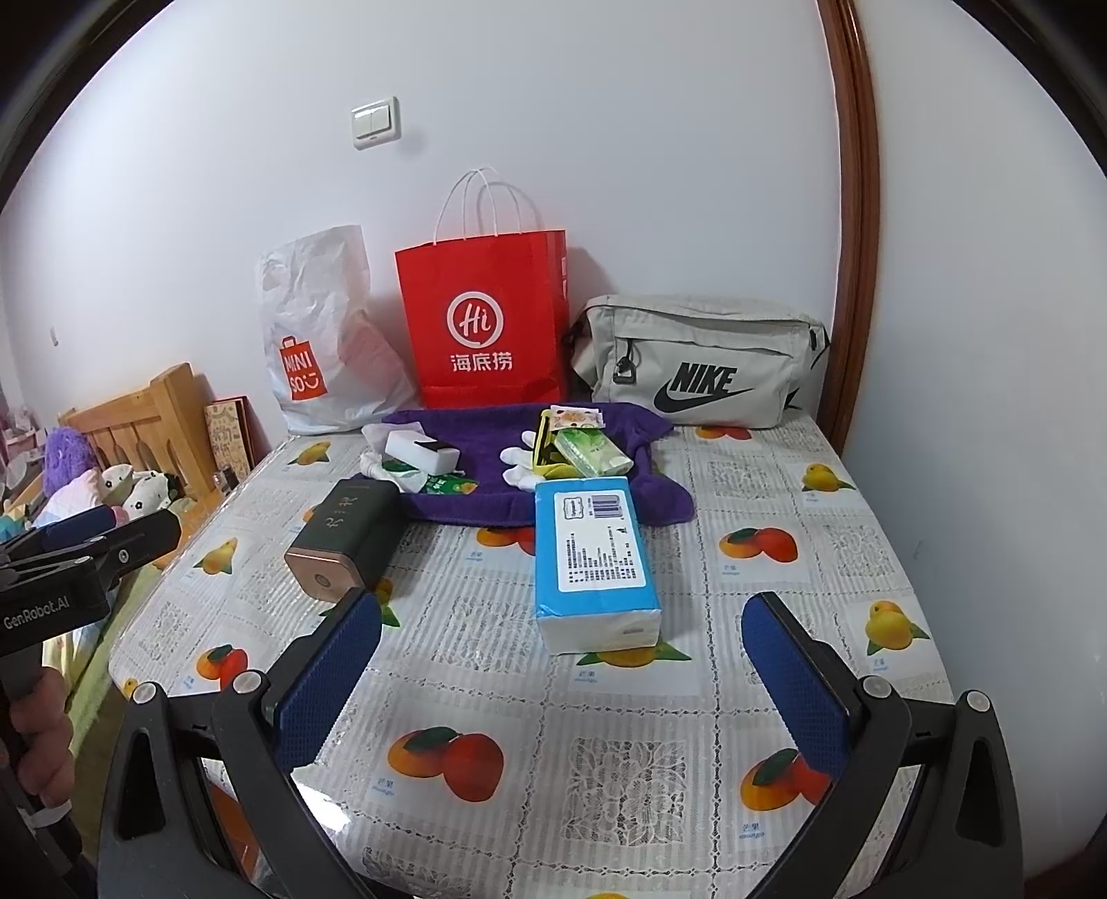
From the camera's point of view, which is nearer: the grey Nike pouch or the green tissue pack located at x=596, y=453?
the green tissue pack

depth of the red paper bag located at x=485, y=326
579mm

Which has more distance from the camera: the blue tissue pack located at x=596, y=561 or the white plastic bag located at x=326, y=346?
the white plastic bag

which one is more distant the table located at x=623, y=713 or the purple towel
the purple towel

